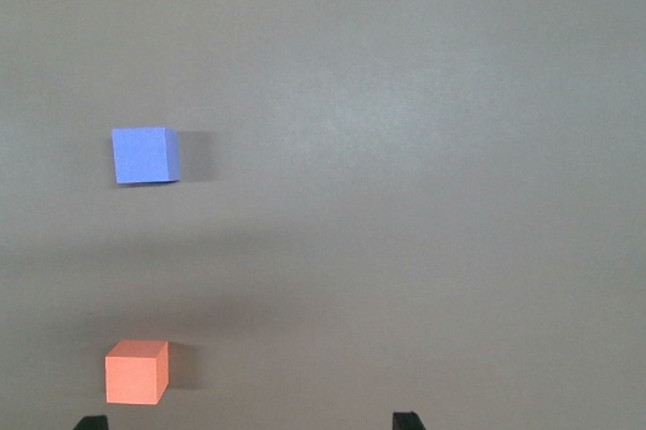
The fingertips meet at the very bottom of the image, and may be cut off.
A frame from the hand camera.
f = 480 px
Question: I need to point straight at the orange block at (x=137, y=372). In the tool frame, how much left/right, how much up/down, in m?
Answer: To center the orange block at (x=137, y=372) on the tool axis, the gripper moves 0.161 meters to the left and 0.137 meters down.

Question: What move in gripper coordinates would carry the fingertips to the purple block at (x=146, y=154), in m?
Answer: Go 0.136 meters to the left, 0.119 meters up and 0.384 meters forward.

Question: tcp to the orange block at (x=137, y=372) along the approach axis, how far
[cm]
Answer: 39.7 centimeters from the fingertips.

